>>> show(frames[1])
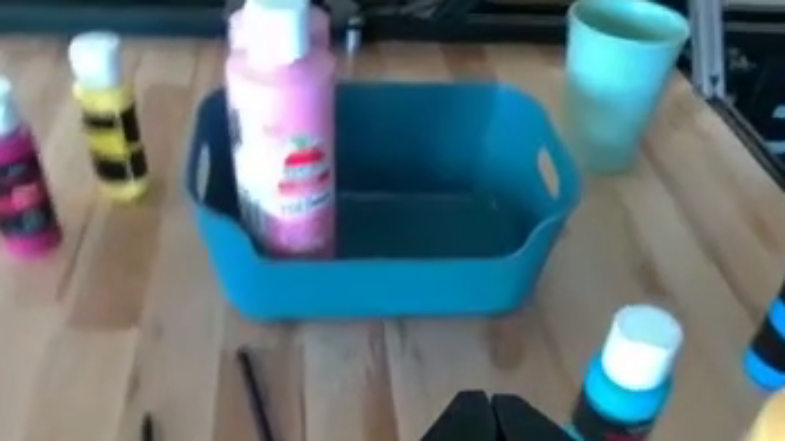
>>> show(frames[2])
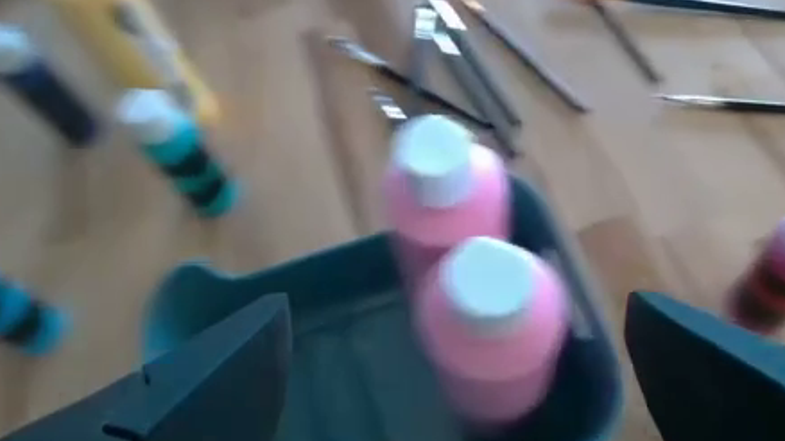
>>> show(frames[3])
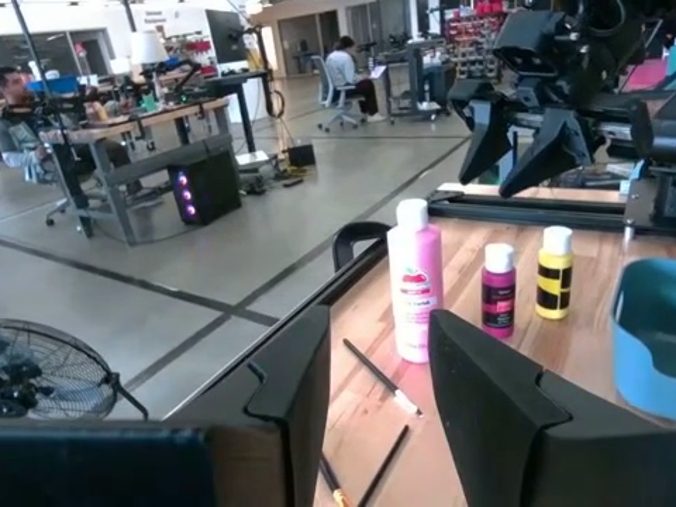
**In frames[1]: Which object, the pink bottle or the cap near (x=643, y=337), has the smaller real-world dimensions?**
The cap

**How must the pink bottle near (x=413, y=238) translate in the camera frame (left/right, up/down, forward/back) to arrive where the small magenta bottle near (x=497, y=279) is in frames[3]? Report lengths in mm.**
Right 91 millimetres / down 39 millimetres / forward 41 millimetres

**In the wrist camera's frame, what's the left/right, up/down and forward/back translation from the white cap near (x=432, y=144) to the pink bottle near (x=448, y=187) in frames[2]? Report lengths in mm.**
Right 6 millimetres / down 15 millimetres / back 1 millimetre

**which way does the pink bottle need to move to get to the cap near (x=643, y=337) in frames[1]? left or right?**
Right

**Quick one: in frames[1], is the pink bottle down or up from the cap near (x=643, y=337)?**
Up

